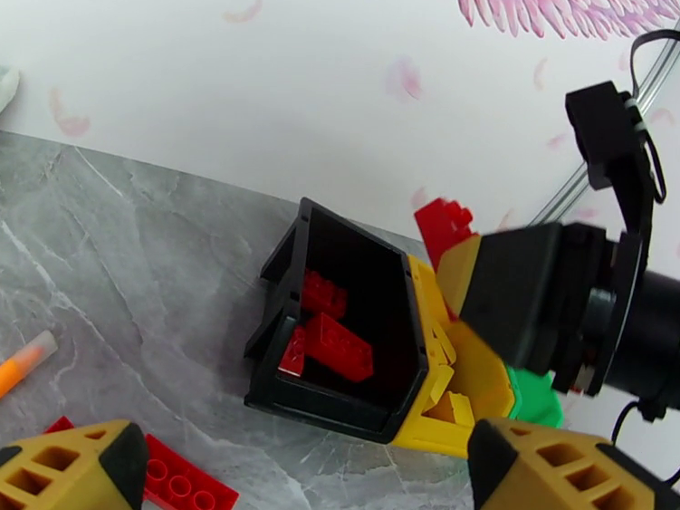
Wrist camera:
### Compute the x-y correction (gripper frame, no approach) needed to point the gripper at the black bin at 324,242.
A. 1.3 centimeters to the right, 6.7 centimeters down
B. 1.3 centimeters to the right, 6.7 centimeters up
A

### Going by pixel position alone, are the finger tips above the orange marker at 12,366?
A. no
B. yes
A

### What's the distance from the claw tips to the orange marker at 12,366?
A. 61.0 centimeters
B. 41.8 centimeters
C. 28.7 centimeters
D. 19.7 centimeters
D

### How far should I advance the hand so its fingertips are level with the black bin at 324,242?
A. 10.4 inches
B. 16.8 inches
A

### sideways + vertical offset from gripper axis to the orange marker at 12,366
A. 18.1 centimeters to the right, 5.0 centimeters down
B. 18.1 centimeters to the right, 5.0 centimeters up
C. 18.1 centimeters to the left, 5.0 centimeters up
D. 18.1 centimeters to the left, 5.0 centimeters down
D

